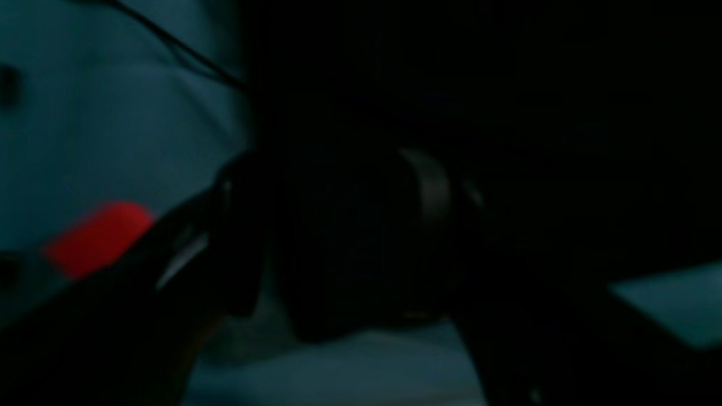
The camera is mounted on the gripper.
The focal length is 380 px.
the surface at x=246, y=323 depth from viewpoint: 18.0 cm.
distance from camera to the surface at x=215, y=22: 17.9 cm.
distance the surface at x=200, y=375 to the surface at x=162, y=6: 17.3 cm.
the surface at x=338, y=336 to the surface at x=246, y=323 straight line: 4.4 cm.
direct distance the surface at x=215, y=22–the surface at x=53, y=44: 7.0 cm.
